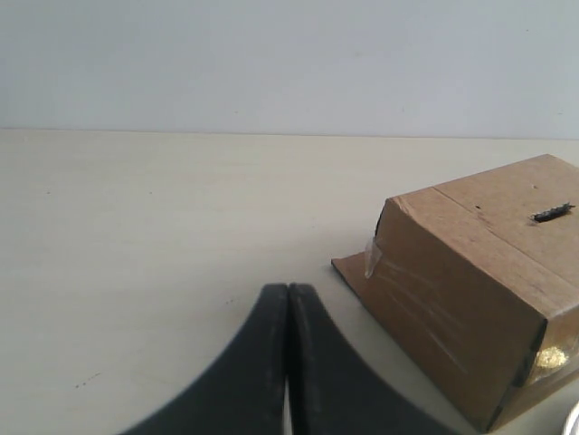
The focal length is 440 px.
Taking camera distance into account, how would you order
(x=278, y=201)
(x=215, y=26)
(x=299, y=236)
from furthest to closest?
(x=215, y=26) → (x=278, y=201) → (x=299, y=236)

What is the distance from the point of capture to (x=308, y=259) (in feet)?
1.418

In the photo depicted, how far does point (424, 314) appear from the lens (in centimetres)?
31.2

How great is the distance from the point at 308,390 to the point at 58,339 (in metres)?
0.329

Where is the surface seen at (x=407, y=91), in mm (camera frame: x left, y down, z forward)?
(-180, -159, 672)

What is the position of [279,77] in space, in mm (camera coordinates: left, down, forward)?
(12, -173, 644)

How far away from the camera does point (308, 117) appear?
68.6 cm

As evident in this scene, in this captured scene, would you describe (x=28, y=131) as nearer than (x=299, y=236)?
No

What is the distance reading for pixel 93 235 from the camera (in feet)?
1.481

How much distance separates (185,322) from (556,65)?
0.640 meters

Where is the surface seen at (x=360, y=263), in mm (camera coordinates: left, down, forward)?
(-68, 62, 418)

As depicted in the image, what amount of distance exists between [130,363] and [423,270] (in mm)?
218

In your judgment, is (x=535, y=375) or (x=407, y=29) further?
(x=407, y=29)

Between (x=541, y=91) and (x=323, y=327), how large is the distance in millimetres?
731

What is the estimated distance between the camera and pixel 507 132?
72.7cm

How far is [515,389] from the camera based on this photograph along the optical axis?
26.4 centimetres

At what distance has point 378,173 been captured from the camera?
0.597 meters

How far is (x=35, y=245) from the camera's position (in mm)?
433

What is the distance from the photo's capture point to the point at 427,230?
300 mm

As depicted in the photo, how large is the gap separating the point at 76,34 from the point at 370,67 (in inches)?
15.81

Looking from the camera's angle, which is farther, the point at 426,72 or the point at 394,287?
the point at 426,72

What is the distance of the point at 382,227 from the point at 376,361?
9.9 centimetres

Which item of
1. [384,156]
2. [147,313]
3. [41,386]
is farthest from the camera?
[384,156]
